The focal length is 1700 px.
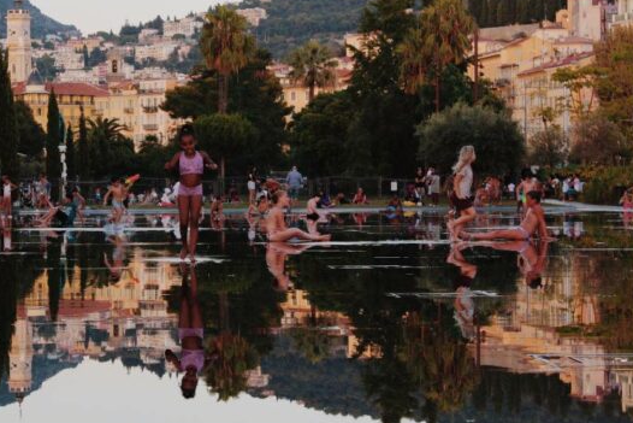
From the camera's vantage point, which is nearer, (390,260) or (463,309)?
(463,309)

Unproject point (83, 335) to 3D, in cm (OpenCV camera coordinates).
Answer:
(-163, 87, 1189)

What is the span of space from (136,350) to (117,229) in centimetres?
2301

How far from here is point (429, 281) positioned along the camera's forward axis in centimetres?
1713

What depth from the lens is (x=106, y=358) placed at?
1064cm

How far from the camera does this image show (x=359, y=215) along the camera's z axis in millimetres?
49850

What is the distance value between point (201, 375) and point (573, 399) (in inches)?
90.7

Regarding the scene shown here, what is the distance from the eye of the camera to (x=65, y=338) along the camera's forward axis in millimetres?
11653

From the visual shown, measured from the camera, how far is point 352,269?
1937 centimetres

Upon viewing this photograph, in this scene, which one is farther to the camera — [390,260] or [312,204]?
[312,204]

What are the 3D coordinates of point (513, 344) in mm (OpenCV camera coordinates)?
(1261, 847, 11001)

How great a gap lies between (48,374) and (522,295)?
628 centimetres

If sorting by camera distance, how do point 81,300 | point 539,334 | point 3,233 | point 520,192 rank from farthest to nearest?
point 520,192 > point 3,233 > point 81,300 > point 539,334

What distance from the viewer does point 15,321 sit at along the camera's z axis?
12.7 meters

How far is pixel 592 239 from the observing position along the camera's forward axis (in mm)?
28280

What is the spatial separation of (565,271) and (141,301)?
5.82 m

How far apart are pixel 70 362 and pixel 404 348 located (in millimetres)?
2111

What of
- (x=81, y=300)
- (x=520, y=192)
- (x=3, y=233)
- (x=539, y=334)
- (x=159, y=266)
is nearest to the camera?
(x=539, y=334)

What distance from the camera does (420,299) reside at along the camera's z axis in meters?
14.7

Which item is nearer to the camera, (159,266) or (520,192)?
(159,266)

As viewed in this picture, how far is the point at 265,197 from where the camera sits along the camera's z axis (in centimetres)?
4117

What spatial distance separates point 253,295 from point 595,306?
312 cm

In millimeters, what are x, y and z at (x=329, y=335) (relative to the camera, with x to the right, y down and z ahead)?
(86, 853, 11755)
